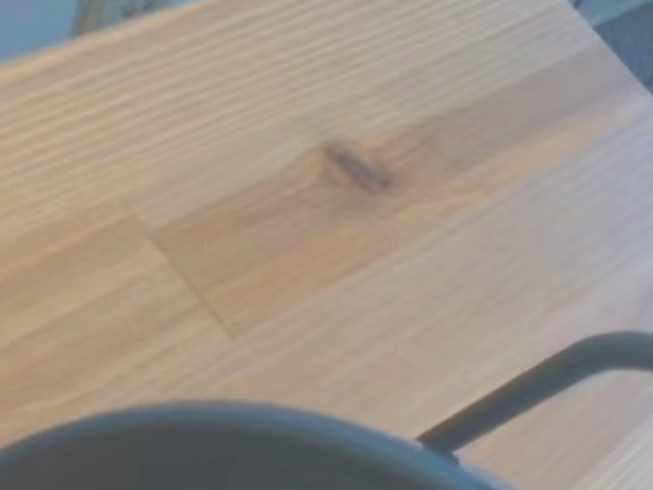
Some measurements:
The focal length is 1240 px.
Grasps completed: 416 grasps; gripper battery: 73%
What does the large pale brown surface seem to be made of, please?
It seems to be made of wood.
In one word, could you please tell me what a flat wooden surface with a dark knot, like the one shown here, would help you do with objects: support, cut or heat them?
Support
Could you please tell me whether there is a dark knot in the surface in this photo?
Yes, there is.
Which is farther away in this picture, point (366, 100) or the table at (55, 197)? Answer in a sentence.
That would be point (366, 100).
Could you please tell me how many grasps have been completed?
416 grasps
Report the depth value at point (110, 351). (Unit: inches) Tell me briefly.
Roughly 11 inches.
